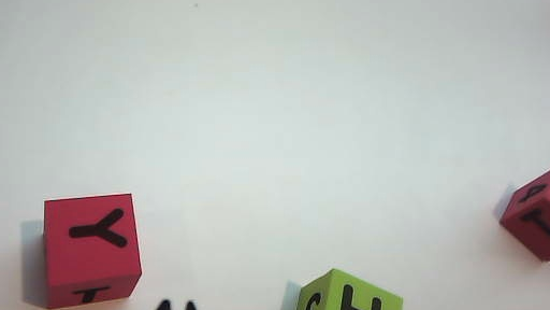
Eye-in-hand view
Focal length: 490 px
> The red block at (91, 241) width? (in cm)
4.9
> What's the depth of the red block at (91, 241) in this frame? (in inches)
10.8
